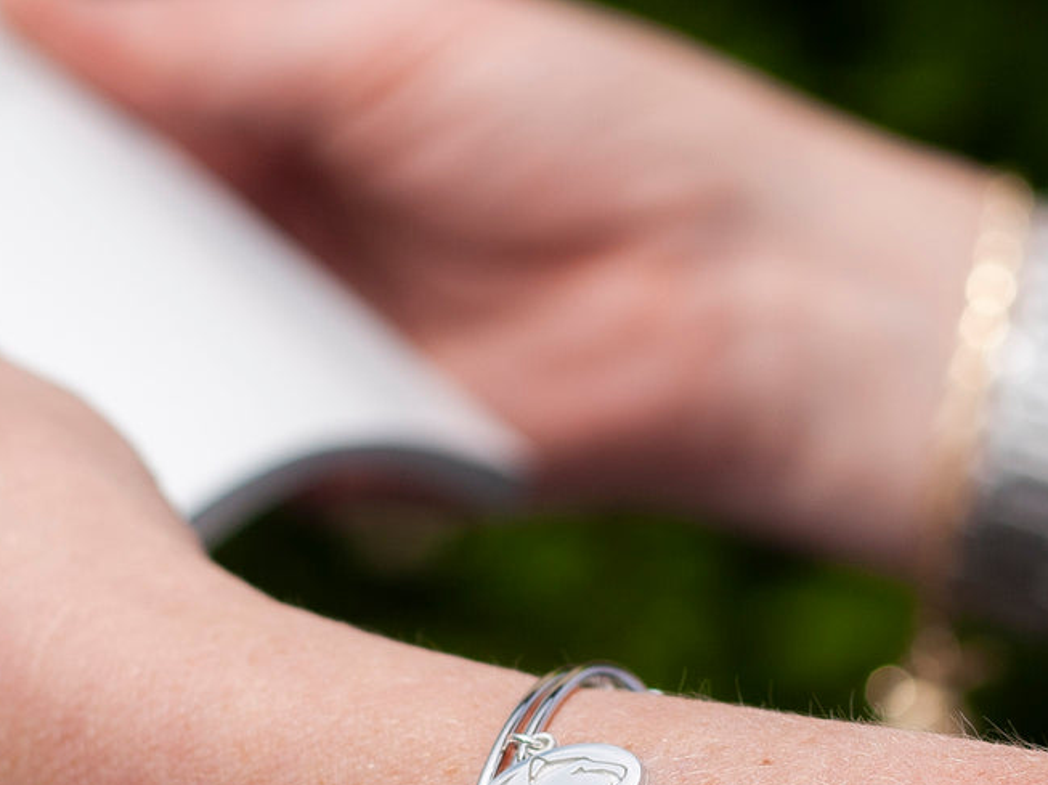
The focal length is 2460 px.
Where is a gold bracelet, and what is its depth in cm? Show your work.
Location: (973, 378)
Edges: (926, 615), (1011, 174)
Size in pixels = sqrt((1011 - 926)^2 + (615 - 174)^2) = 449 px
True size: about 6.4 cm
Depth = focal length * true size / size in pixels = 2460 * 6.4 / 449 = 35.1 cm
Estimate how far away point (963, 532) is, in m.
0.349
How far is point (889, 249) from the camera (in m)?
0.358
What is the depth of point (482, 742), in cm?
23.4
